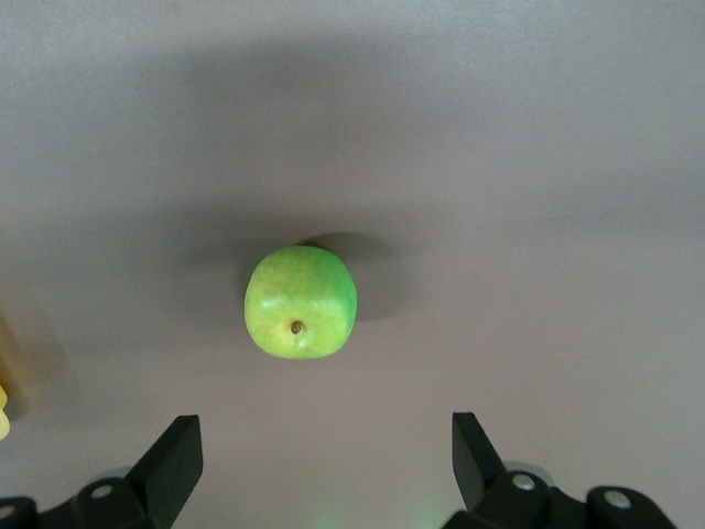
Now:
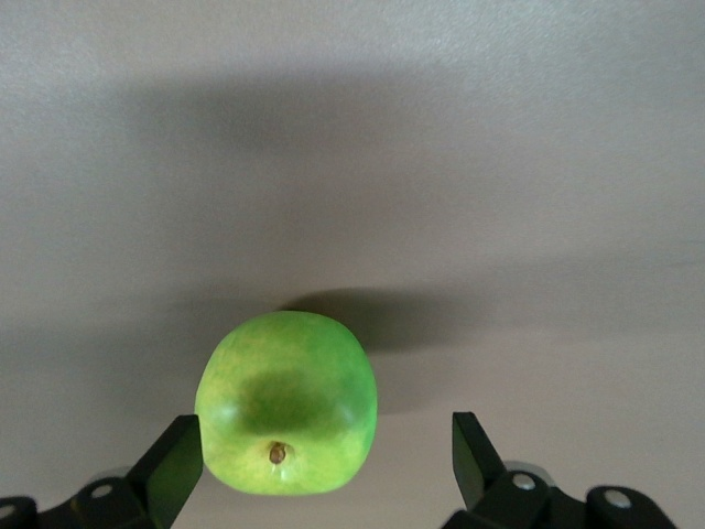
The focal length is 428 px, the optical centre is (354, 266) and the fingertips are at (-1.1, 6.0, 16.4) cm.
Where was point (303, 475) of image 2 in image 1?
[311, 341]
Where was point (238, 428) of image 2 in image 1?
[273, 310]
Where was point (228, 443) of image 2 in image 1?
[267, 319]
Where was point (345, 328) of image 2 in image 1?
[337, 257]
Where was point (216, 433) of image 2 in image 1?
[260, 313]
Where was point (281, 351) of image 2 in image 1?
[298, 266]
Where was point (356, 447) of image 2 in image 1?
[343, 324]
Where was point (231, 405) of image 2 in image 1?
[269, 297]
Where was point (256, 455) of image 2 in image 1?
[283, 328]
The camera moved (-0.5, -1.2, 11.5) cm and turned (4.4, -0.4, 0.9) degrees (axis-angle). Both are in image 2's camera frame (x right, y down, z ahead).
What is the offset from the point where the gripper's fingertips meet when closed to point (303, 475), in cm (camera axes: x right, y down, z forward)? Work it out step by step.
In image 1: (311, 341)
Lens distortion: small
With the camera's turn undone = (311, 341) rotated by (-4.4, 0.4, -0.9) degrees = (315, 376)
Parallax in y = 376 − 475 = -99 px
Pixels from centre = 376 − 266 = 110 px
Depth = (focal length × move down − pixels from centre × move ahead) ÷ parallax = (428 × (-1.2) − 110 × 11.5) ÷ (-99) = (-513.6 − 1265) ÷ (-99) = -1778.6 ÷ (-99) = 18.0 cm
Right of the camera = (x − centre x) × depth ÷ focal length = (303 − 354) × 18.0 ÷ 428 = -2.1 cm
Down from the camera = (y − centre y) × depth ÷ focal length = (475 − 266) × 18.0 ÷ 428 = 8.8 cm
From the fingertips = (right, down, depth) − fingertips = (-2.1, 8.8, 18.0) − (-1.1, 6.0, 16.4) = (-1.0, 2.8, 1.6) cm
If I closed now, would that point be between the fingertips? no
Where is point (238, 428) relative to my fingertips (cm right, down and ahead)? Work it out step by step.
In image 1: (273, 310)
Lens distortion: small
With the camera's turn undone = (273, 310) rotated by (-4.4, 0.4, -0.9) degrees = (276, 345)
Parallax in y = 345 − 428 = -83 px
Pixels from centre = 345 − 266 = 79 px
Depth = (focal length × move down − pixels from centre × move ahead) ÷ parallax = (428 × (-1.2) − 79 × 11.5) ÷ (-83) = (-513.6 − 908.5) ÷ (-83) = -1422.1 ÷ (-83) = 17.1 cm
Right of the camera = (x − centre x) × depth ÷ focal length = (238 − 354) × 17.1 ÷ 428 = -4.6 cm
Down from the camera = (y − centre y) × depth ÷ focal length = (428 − 266) × 17.1 ÷ 428 = 6.5 cm
From the fingertips = (right, down, depth) − fingertips = (-4.6, 6.5, 17.1) − (-1.1, 6.0, 16.4) = (-3.5, 0.5, 0.7) cm
If I closed now, would that point be between the fingertips? maybe
